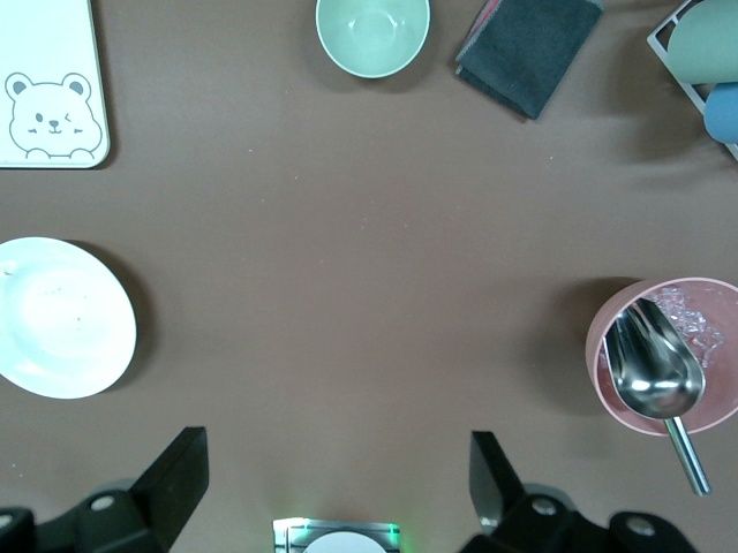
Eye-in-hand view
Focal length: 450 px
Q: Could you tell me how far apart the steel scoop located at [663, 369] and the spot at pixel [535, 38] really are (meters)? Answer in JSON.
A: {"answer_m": 0.416}
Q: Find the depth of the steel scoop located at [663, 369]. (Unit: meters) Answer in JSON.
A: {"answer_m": 0.532}
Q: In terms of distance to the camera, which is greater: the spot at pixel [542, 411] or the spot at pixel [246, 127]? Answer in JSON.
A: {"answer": "spot at pixel [542, 411]"}
